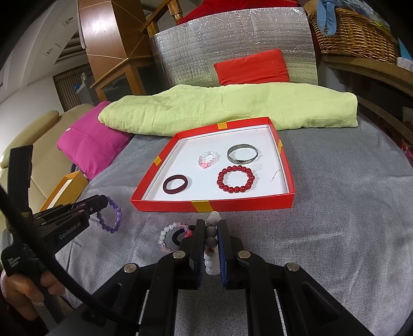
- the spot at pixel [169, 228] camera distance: 22.2 centimetres
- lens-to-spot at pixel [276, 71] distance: 64.0 centimetres
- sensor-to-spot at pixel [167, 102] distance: 52.0 centimetres
